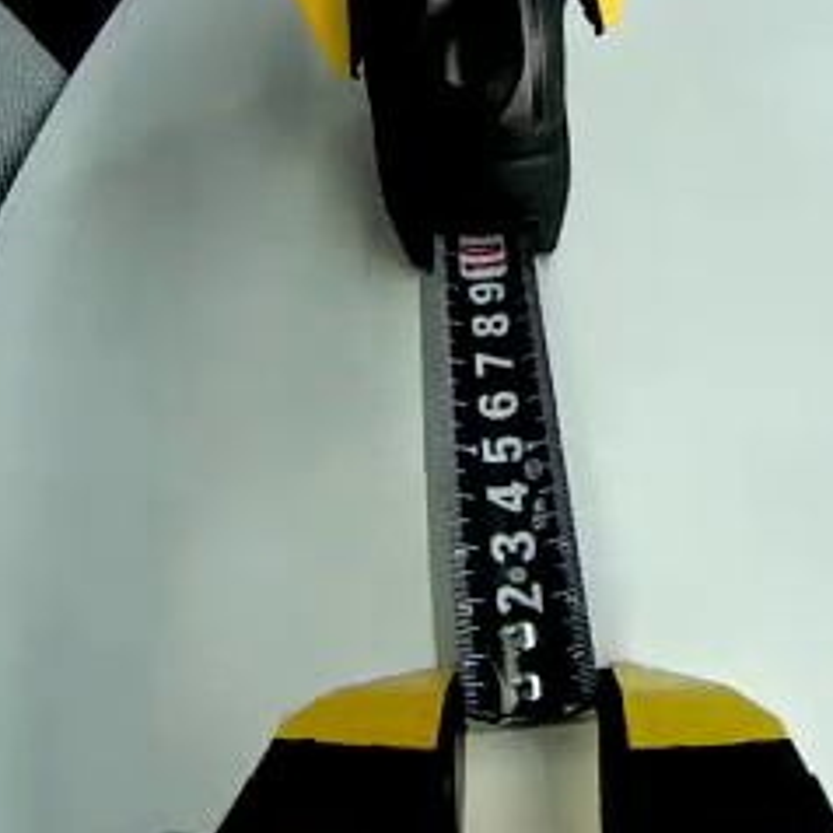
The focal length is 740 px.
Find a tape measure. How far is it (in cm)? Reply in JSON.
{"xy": [526, 656], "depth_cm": 11.6}
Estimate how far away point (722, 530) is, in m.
0.140
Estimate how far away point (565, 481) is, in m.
0.140
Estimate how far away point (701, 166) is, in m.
0.203
